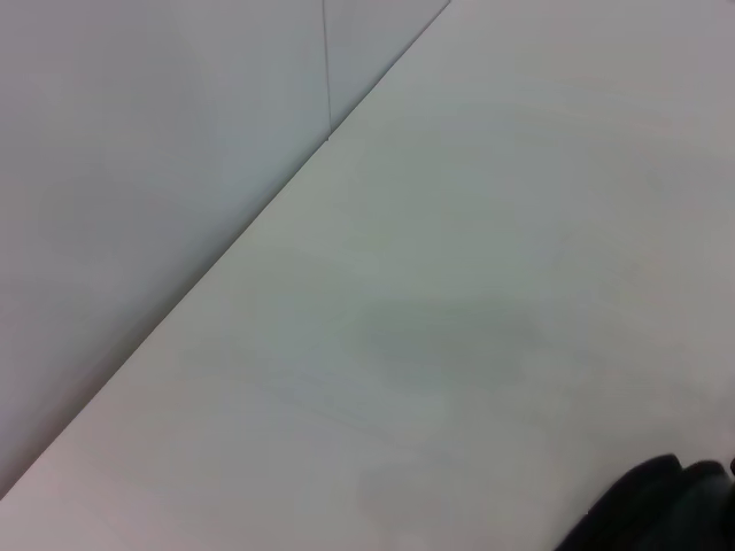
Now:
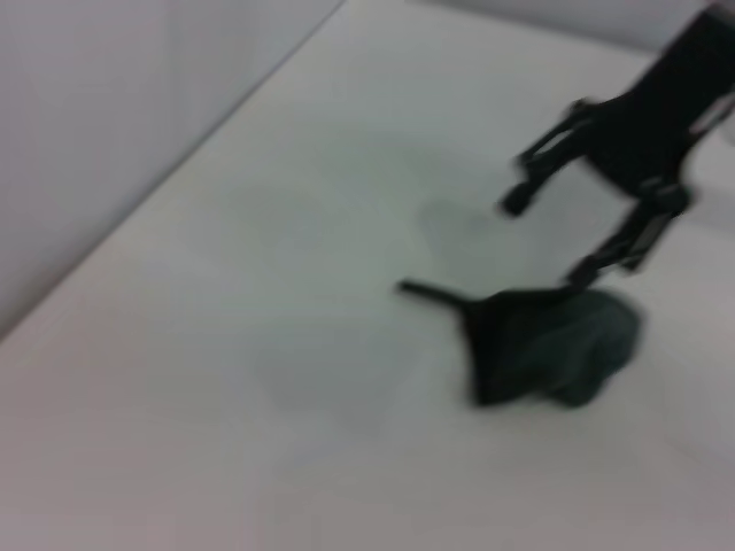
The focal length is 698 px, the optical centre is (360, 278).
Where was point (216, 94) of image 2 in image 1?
[380, 57]
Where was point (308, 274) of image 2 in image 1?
[477, 232]
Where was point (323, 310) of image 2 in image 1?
[494, 267]
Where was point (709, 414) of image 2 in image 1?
out of view
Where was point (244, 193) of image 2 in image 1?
[409, 153]
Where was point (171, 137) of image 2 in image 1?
[340, 101]
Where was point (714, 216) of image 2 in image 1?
out of view
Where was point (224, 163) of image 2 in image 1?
[389, 125]
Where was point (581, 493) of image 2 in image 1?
out of view
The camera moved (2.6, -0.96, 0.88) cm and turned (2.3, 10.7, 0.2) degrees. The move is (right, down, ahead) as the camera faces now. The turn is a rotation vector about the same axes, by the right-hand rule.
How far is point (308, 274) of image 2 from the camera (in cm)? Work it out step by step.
Match in image 1: (477, 232)
Lens distortion: small
Without the rotation = (477, 232) rotated by (-2.3, -10.7, -0.2) degrees = (345, 260)
Parallax in x = 345 - 308 = 37 px
Pixels from centre = 345 - 360 = -15 px
Depth = (focal length * move right - pixels from centre * move ahead) / parallax = (698 * 2.6 - (-15) * 0.88) / 37 = (1814.8 - (-13.2)) / 37 = 1828 / 37 = 49.4 cm
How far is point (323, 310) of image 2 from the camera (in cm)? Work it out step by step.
Match in image 1: (494, 267)
Lens distortion: small
Without the rotation = (494, 267) rotated by (-2.3, -10.7, -0.2) degrees = (362, 295)
Parallax in x = 362 - 323 = 39 px
Pixels from centre = 362 - 360 = 2 px
Depth = (focal length * move right - pixels from centre * move ahead) / parallax = (698 * 2.6 - 2 * 0.88) / 39 = (1814.8 - 1.76) / 39 = 1813.04 / 39 = 46.5 cm
